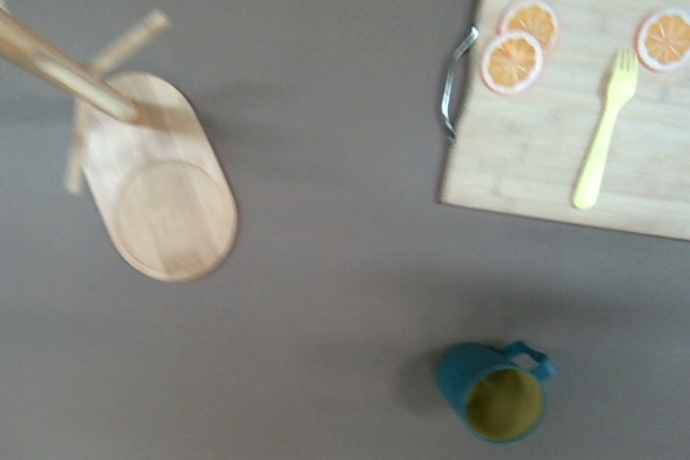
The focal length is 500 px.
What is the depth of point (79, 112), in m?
0.52
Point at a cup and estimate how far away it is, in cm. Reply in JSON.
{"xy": [496, 394], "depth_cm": 55.4}
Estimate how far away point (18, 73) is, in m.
0.52
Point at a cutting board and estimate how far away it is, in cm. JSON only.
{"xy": [515, 158], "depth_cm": 51.8}
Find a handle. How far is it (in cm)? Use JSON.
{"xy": [473, 35], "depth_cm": 50.1}
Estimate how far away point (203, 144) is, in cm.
52.1
